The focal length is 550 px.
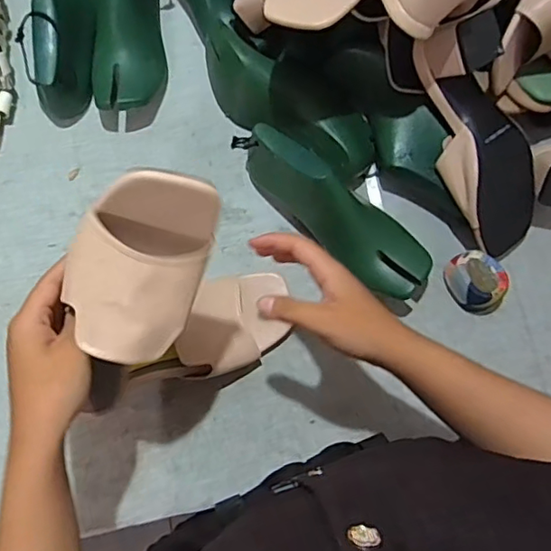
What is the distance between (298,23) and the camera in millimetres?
484

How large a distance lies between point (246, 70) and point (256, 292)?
237 millimetres

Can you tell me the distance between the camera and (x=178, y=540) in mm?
479

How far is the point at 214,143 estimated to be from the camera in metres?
0.644

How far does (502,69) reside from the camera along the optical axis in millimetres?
573

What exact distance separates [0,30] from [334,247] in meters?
0.453

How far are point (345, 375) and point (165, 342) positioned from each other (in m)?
0.256

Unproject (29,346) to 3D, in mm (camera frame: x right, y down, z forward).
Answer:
(-165, 47, 355)

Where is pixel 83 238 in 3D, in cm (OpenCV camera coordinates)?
(-13.3, -2.5, 36.7)

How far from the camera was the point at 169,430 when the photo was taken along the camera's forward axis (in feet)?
1.816

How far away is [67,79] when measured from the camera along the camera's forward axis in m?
0.586

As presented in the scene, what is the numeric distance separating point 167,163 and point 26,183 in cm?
16.3

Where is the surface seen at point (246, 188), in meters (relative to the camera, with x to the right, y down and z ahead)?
(-0.039, -0.101, 0.636)

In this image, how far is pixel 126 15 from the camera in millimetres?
598

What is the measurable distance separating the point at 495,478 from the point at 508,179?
39.9 centimetres

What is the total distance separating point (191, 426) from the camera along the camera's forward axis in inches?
21.94

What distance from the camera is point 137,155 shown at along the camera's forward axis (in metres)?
0.630
